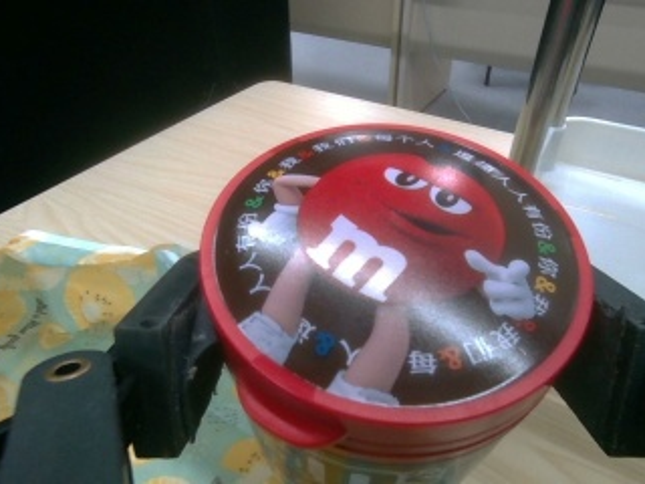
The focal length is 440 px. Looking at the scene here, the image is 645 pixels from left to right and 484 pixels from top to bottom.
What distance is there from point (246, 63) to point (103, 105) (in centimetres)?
44.8

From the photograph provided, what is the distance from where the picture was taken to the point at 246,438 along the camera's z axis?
0.221 meters

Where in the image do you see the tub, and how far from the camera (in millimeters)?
[394, 293], 70 millimeters

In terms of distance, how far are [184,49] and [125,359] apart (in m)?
1.346

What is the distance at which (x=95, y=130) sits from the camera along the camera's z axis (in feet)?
3.444

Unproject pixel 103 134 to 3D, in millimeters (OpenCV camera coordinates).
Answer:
(-528, -261, 1073)

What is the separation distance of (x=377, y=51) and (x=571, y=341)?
102.74 inches

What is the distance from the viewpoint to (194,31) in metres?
1.253

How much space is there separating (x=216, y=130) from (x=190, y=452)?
0.358m

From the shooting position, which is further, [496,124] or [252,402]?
[496,124]

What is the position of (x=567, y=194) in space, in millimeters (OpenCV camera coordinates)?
(186, -36, 325)

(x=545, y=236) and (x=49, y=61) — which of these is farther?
(x=49, y=61)

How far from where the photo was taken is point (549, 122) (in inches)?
6.61

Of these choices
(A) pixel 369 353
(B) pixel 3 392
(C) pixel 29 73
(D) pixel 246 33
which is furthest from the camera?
(D) pixel 246 33

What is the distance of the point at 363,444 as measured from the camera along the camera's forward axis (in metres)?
0.062

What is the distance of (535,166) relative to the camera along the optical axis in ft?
0.598

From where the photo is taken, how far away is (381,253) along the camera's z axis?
75 mm

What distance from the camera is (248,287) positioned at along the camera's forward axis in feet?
0.234
